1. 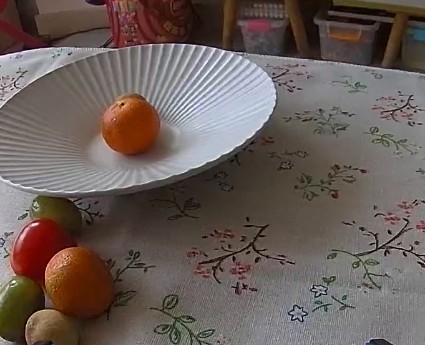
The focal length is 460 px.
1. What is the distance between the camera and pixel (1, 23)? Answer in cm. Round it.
131 centimeters
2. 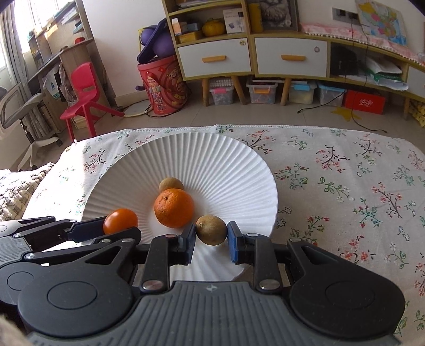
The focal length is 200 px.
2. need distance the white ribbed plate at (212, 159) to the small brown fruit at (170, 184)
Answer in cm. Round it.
6 centimeters
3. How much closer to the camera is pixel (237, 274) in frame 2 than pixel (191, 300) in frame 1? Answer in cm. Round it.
10 centimeters
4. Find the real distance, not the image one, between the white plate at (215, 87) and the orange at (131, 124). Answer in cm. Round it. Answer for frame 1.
8 centimeters
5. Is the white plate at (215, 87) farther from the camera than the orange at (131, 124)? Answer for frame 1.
yes
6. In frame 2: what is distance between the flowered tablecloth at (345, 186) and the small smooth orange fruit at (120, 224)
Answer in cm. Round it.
26 centimeters
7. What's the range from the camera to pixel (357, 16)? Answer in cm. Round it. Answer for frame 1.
113 centimeters
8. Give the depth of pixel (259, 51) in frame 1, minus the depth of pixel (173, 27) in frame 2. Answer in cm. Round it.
51 centimeters
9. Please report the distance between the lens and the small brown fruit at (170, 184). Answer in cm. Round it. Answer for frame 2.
22 centimeters
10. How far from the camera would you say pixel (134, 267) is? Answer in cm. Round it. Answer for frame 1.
25 centimeters
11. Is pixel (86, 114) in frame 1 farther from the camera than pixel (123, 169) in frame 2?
yes
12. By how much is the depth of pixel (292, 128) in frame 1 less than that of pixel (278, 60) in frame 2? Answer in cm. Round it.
44 centimeters
